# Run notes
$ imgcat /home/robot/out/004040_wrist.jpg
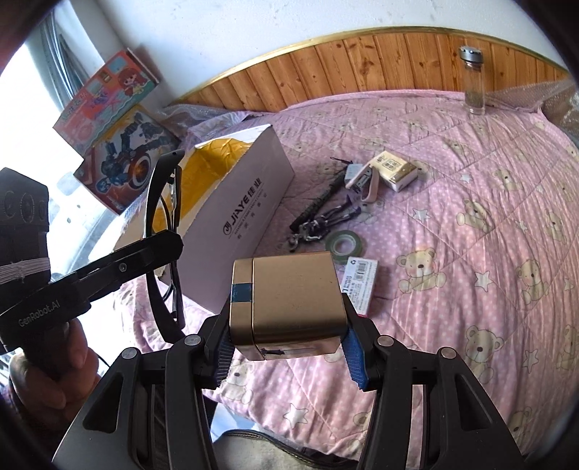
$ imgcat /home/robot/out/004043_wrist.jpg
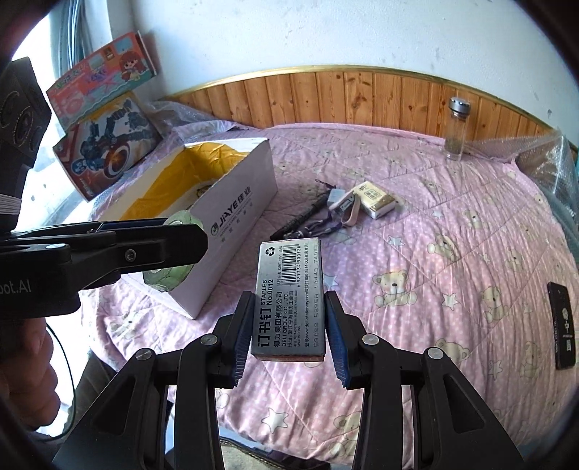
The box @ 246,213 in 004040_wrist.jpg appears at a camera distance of thirty-two centimetres.
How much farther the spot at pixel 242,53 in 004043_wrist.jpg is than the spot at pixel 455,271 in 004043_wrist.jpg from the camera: thirty-two centimetres.
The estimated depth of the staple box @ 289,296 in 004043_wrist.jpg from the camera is eleven centimetres.
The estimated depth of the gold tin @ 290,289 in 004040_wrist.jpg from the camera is ten centimetres.
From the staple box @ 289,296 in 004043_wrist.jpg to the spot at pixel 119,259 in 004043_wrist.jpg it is eight centimetres.
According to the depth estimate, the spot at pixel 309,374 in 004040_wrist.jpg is twenty-one centimetres from the camera.
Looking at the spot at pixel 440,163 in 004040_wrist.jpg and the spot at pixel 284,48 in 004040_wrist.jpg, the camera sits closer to the spot at pixel 440,163 in 004040_wrist.jpg.
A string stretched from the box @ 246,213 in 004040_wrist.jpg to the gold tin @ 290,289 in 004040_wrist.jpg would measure twenty-four centimetres.
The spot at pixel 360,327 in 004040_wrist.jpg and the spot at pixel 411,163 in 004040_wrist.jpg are thirty-one centimetres apart.
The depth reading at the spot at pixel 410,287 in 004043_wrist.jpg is twenty-six centimetres.
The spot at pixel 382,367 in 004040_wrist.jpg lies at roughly six centimetres from the camera.
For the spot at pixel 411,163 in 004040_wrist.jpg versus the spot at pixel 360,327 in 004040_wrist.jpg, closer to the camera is the spot at pixel 360,327 in 004040_wrist.jpg.
